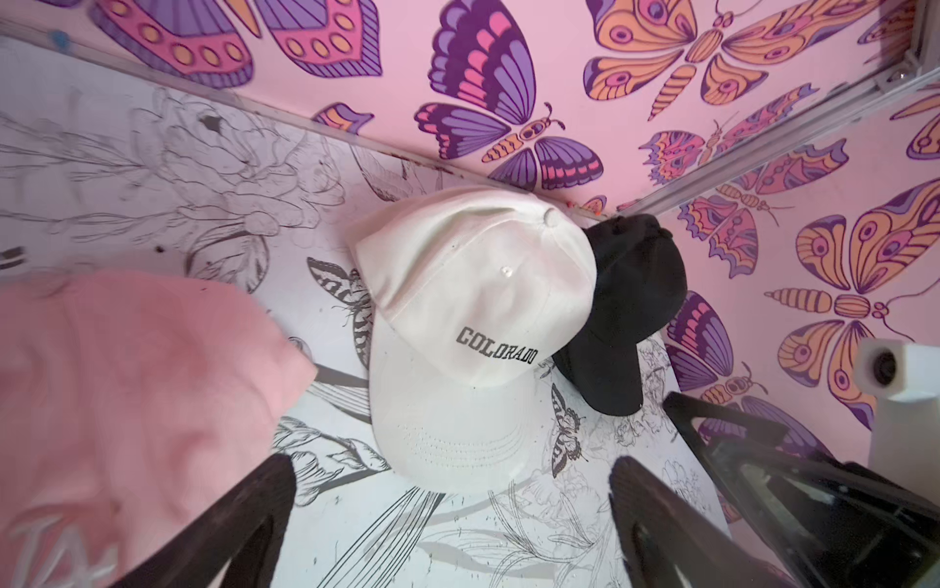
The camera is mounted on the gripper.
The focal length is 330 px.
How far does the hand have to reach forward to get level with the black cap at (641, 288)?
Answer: 0.242 m
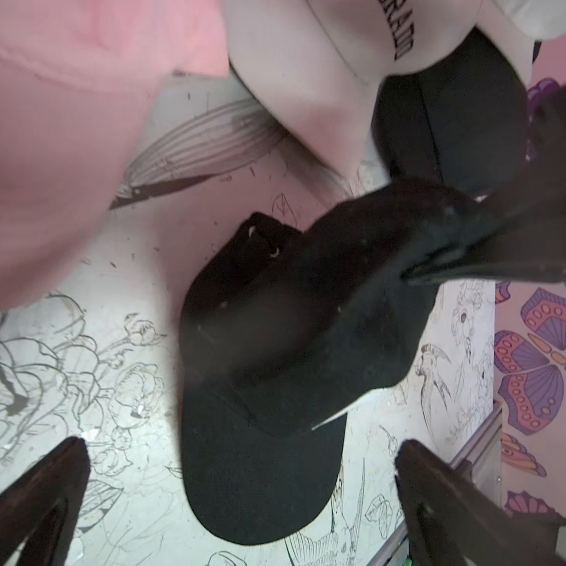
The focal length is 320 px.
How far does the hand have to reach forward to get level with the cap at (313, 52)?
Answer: 0.197 m
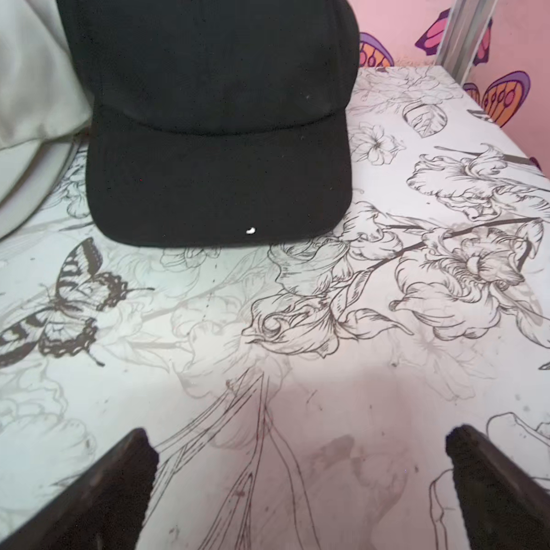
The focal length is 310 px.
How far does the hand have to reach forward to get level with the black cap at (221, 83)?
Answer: 0.139 m
